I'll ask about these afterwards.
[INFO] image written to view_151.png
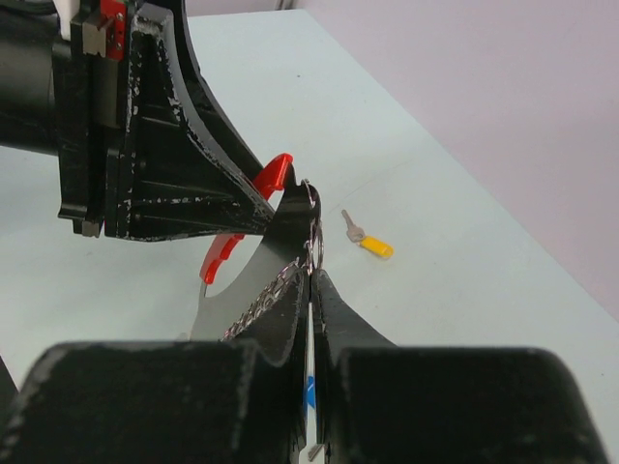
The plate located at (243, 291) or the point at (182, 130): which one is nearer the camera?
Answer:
The point at (182, 130) sits closer.
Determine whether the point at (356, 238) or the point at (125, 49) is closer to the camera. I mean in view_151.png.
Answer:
The closer one is the point at (125, 49).
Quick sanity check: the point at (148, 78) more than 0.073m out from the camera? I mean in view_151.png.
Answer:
Yes.
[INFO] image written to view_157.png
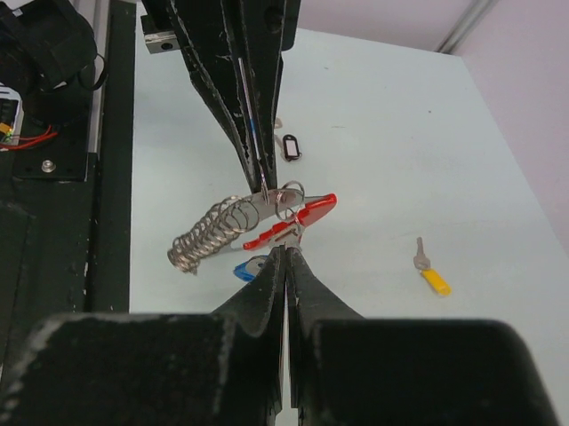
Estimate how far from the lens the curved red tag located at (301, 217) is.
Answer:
I'd say 0.206m.
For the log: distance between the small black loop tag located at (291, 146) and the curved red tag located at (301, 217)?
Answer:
It's about 0.328m.
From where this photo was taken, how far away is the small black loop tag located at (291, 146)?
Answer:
Approximately 0.518m.
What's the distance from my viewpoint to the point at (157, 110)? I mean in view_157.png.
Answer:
Roughly 0.485m.
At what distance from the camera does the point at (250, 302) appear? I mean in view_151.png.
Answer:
0.176m.
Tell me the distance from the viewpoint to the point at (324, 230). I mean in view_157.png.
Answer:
The depth is 0.477m.
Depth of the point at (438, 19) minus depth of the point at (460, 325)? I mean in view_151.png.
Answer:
0.124m behind.
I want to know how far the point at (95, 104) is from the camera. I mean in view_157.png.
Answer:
Roughly 0.459m from the viewpoint.
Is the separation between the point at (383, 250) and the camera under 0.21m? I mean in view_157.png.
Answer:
No.
